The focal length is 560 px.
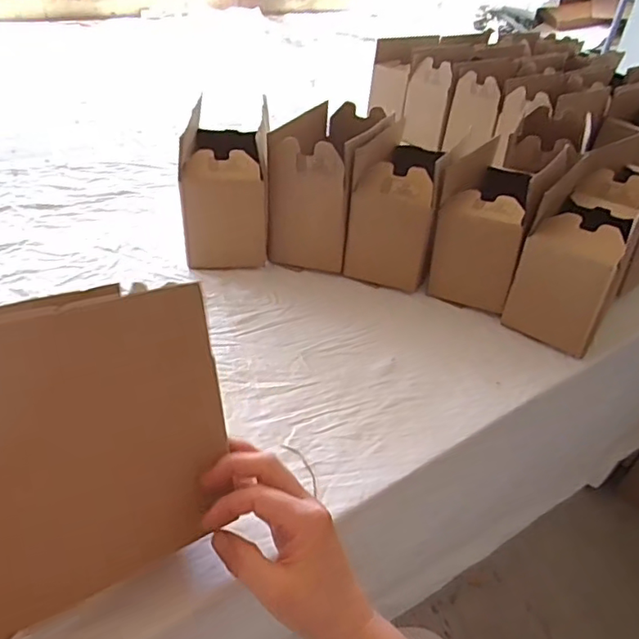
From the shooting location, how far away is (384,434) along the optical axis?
0.570 meters

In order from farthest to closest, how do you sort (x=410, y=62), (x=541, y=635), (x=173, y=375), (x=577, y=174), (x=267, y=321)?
(x=410, y=62), (x=541, y=635), (x=577, y=174), (x=267, y=321), (x=173, y=375)

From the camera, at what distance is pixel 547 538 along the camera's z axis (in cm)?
128.1

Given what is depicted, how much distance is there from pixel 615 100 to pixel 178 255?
1056mm

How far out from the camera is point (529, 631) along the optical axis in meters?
1.134

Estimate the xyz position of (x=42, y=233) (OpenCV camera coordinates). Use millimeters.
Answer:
(-400, -124, 796)

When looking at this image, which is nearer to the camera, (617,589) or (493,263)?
(493,263)

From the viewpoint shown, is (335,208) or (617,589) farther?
(617,589)

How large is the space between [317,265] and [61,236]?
1.222 feet

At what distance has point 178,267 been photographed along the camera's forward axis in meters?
0.776

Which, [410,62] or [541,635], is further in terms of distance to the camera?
[410,62]

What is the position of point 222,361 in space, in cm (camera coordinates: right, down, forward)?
(-10.9, 4.7, 63.0)

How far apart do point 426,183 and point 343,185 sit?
4.19 inches

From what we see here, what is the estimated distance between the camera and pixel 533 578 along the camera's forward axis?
1.213 metres

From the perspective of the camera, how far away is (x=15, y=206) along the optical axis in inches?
33.40

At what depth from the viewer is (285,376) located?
0.624 m

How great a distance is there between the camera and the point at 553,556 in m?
1.256

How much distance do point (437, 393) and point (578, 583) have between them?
0.869 metres

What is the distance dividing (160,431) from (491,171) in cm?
67.1

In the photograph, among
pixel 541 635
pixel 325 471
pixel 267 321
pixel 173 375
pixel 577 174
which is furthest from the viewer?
pixel 541 635

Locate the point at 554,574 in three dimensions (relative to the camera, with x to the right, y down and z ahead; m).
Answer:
(0.508, 0.553, 1.226)

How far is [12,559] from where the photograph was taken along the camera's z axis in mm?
328

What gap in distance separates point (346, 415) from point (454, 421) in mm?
116
